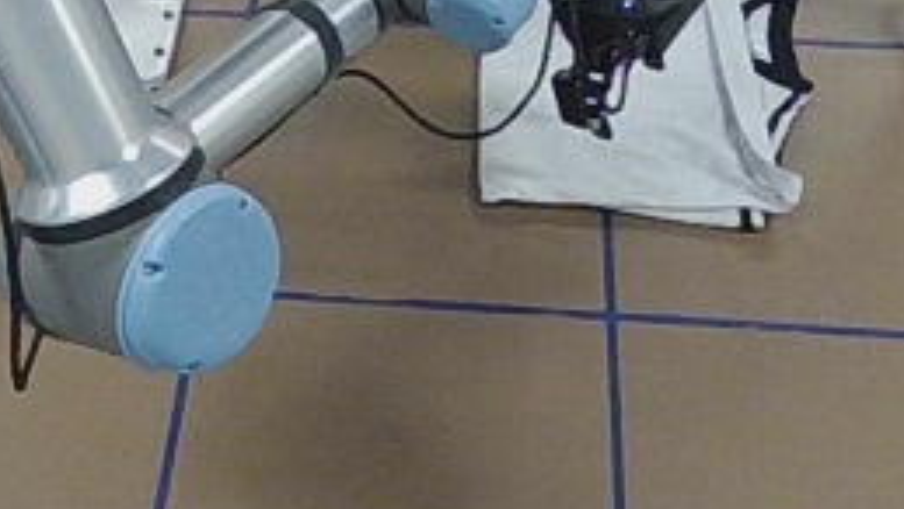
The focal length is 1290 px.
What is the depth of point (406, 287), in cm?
126.0
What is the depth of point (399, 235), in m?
1.29
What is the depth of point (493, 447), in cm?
115.4
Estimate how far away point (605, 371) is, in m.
1.20
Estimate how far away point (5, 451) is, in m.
1.15
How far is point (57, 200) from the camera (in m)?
0.73
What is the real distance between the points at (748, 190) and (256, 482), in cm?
58.2
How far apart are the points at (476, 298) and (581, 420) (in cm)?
16.4
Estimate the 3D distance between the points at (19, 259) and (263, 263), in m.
0.16
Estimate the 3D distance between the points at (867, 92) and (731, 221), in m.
0.26
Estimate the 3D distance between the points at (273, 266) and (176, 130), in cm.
10.3
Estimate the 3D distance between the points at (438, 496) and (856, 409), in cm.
39.9
